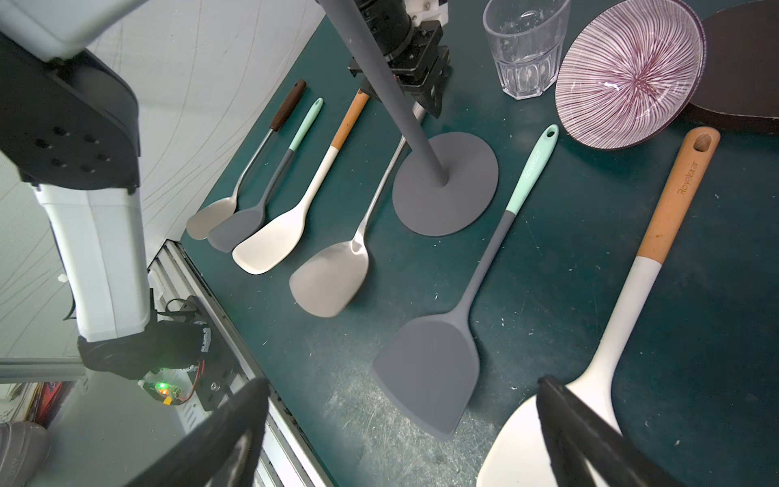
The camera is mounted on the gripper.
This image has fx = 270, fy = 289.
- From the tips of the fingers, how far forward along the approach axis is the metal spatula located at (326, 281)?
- 9.8 in
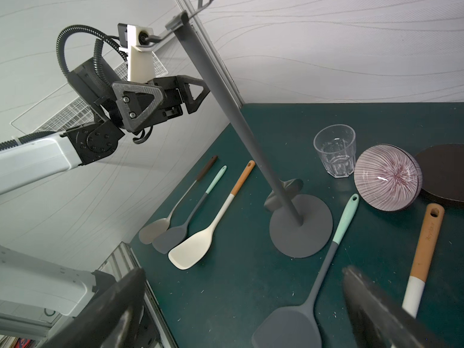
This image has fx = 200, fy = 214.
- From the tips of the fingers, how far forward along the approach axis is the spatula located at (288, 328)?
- 5.0 in
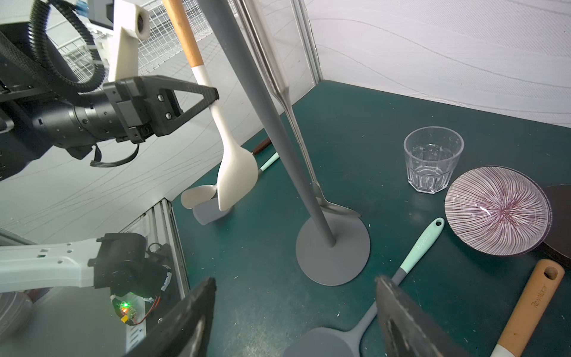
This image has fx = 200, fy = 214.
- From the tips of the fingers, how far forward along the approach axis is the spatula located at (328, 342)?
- 3.8 in
